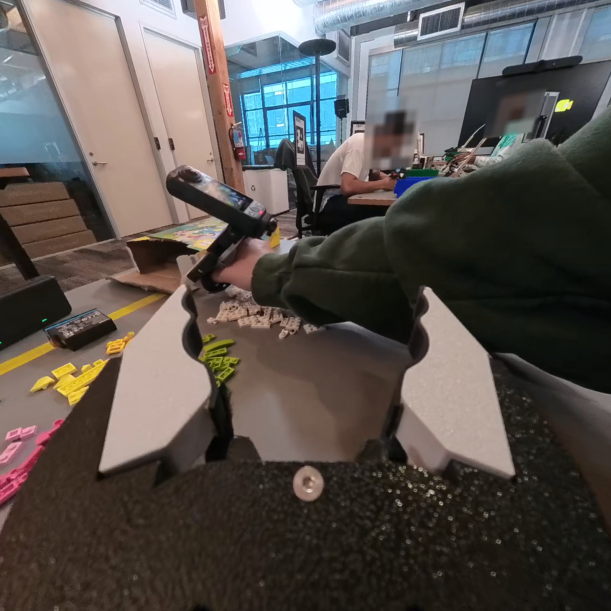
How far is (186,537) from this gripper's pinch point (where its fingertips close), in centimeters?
12.4

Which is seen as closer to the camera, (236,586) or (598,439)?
(236,586)

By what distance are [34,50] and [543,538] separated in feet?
14.75

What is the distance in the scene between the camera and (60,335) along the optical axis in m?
0.29

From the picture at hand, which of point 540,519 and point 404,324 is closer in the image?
point 540,519

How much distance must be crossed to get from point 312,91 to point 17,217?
16.497 feet

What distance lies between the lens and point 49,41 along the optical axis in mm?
2599

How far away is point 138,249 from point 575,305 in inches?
23.02

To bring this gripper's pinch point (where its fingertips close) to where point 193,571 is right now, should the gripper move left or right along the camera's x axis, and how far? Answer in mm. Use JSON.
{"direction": "left", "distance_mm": 18}

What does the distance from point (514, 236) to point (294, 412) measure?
0.21 m

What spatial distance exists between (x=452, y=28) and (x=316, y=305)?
668.9cm

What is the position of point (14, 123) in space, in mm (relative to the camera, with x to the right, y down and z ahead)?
(-2870, -1796, 2531)

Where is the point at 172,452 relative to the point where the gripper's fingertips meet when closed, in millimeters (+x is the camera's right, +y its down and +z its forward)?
(-31, 49, -93)

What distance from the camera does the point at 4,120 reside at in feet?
8.11

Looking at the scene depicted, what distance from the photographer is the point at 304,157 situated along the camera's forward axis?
1795 mm

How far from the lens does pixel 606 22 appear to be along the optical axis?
383.9cm

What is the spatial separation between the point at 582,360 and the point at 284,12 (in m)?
5.40

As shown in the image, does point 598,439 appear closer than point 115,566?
No

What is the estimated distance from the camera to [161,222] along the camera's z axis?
13.109 ft

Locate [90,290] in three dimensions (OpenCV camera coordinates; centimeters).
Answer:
(-37.5, -2.7, 44.8)

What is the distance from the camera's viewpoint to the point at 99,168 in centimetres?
317.7

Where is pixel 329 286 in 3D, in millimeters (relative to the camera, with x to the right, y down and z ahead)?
(23, -18, 249)

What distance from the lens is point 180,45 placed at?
12.216 feet

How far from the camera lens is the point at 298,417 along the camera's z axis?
0.21 meters

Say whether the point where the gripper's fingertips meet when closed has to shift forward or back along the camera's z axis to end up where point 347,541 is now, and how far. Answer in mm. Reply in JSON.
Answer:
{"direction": "back", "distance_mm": 109}
